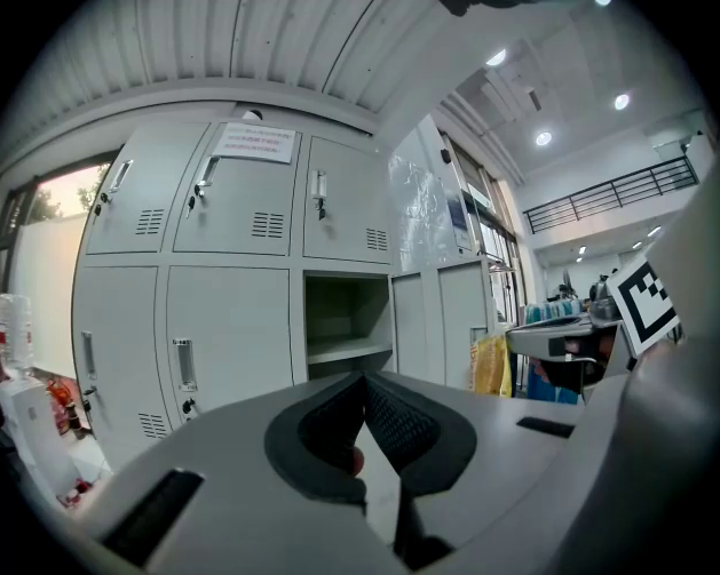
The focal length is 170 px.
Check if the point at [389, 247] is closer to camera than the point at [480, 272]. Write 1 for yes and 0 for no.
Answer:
0
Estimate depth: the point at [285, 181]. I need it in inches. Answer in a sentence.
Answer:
The point at [285, 181] sits 14.7 inches from the camera.
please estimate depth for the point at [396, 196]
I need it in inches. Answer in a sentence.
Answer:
The point at [396, 196] sits 24.5 inches from the camera.
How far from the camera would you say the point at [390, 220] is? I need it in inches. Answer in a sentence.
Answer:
Looking through the camera, the point at [390, 220] is about 20.3 inches away.
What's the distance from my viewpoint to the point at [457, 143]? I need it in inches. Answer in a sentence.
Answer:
The point at [457, 143] is at a depth of 127.1 inches.
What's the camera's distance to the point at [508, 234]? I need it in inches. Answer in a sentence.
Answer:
Looking through the camera, the point at [508, 234] is about 143.1 inches away.
